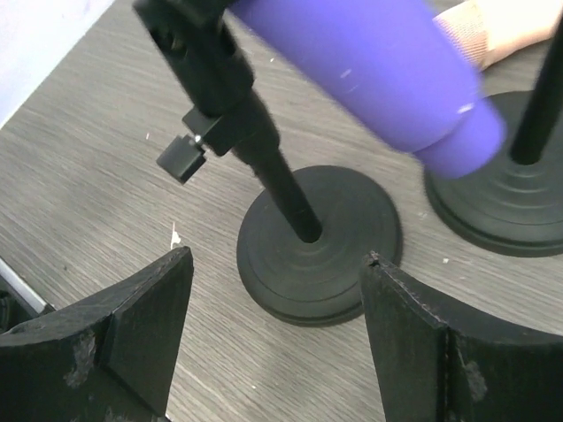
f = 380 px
> What depth would a depth sensor at the camera report for point (60, 42)? Roughly is fine.
51 centimetres.
> Depth-wise, point (556, 287) or point (201, 276): which comes first?
Point (556, 287).
> What's the distance to point (95, 303) from the camera position? Roughly is fine.
9 centimetres.
> From this vantage point, how far off is point (559, 83)? Roughly is fine.
17 centimetres.
> How far does the camera sit from point (60, 304)? Roughly is fine.
31 centimetres.
> What's the z-distance of point (98, 182) from the camera? Roughly is fine.
36 centimetres.
